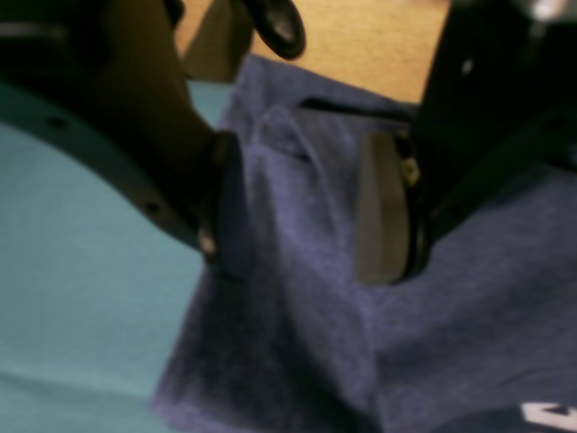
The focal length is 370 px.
Comparing the surface at (58,386) with the surface at (332,264), the object at greater depth is the surface at (58,386).
Comparing the surface at (114,267) with the surface at (350,325), the object at greater depth is the surface at (114,267).
The surface at (114,267) lies at a distance from the surface at (58,386) of about 7.3 cm.
Relative to the camera, the surface at (535,359) sits at a depth of 15.2 cm.
Looking through the camera, the surface at (257,425) is about 14.7 cm away.
Between the surface at (257,425) and the surface at (350,325), the distance is 5.7 cm.
The distance from the camera to the surface at (271,405) is 15.2 cm.
